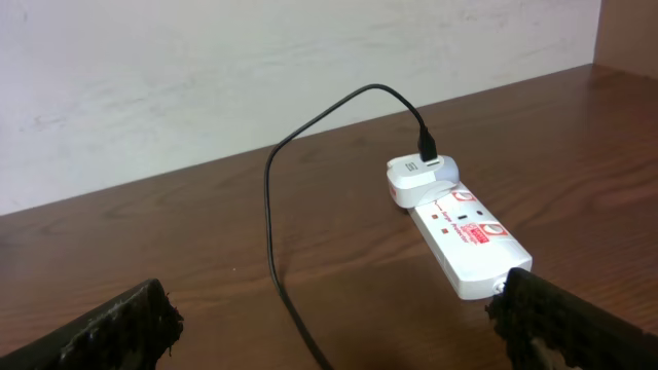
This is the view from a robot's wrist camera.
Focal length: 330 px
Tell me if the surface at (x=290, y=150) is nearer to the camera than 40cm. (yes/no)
no
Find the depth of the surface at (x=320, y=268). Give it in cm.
The camera is 32.7cm from the surface at (x=320, y=268).
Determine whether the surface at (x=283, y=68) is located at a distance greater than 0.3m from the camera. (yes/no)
yes
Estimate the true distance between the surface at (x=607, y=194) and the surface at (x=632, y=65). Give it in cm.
Just about 34.2cm.
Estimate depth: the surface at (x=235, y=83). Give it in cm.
56.1cm, roughly.
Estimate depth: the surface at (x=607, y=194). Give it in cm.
Approximately 32.6cm.
